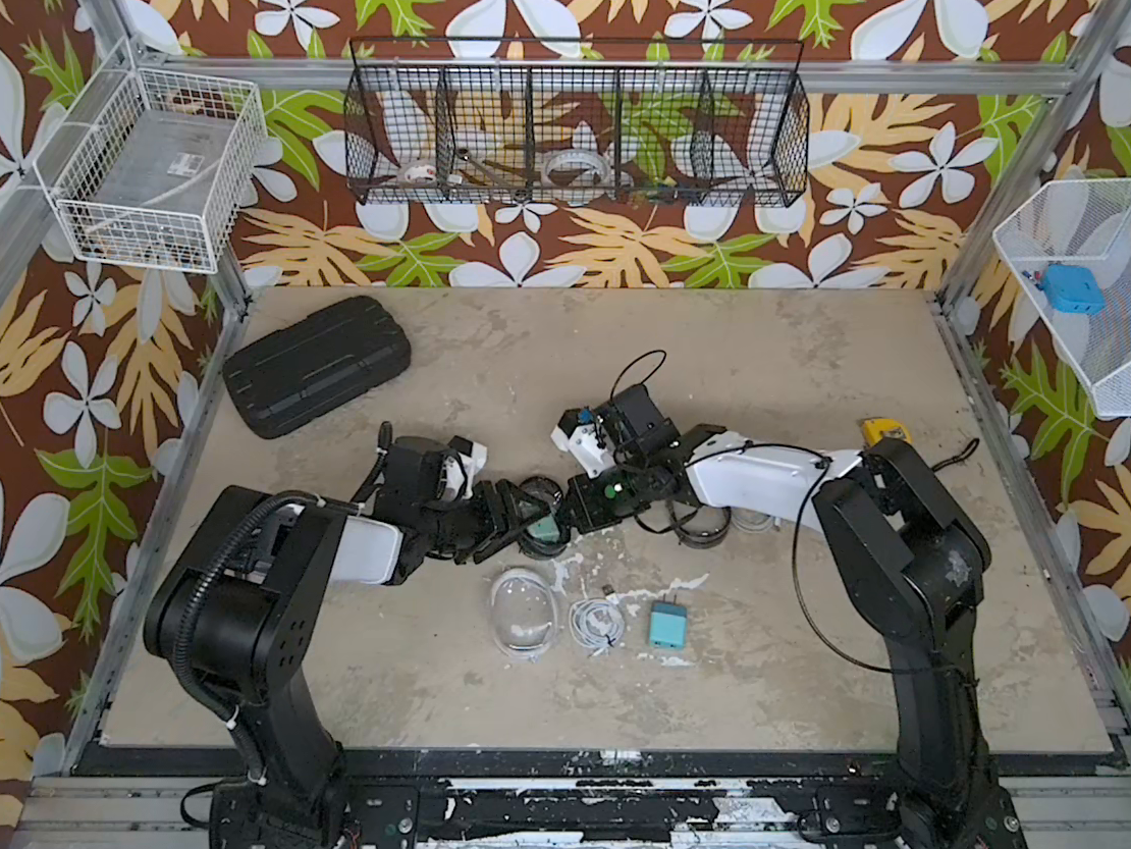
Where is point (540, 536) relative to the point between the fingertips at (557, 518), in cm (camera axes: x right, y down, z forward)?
-2.2, 1.6, -3.3
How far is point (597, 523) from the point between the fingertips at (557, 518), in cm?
10.9
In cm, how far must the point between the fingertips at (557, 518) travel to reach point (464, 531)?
15.3
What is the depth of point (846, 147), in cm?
105.8
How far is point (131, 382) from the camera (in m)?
0.978
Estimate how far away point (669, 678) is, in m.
0.857
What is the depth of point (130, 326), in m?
0.978
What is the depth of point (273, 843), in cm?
69.5
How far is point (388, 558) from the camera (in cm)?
71.0
